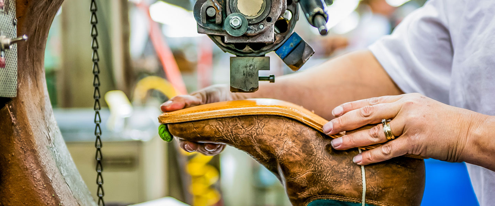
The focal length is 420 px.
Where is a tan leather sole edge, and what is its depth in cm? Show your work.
Pixel: (251, 110)
Edges: (162, 114), (421, 157)
Size in the image = sqrt((421 - 162)^2 + (157 - 114)^2) = 263 px
True size: about 28.0 cm
Depth = focal length * true size / size in the image = 420 * 28.0 / 263 = 44.7 cm
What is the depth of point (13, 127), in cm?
41.3
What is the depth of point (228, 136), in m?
0.45
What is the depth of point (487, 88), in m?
0.48
